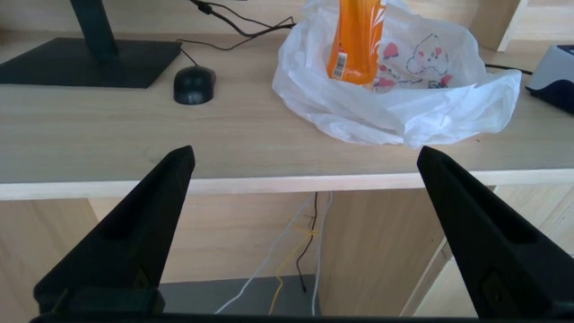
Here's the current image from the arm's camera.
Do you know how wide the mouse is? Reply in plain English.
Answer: To fit around the mouse, the fingers should spread 2.0 inches.
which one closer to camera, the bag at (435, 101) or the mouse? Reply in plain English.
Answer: Of the bag at (435, 101) and the mouse, nearest the camera position is the bag.
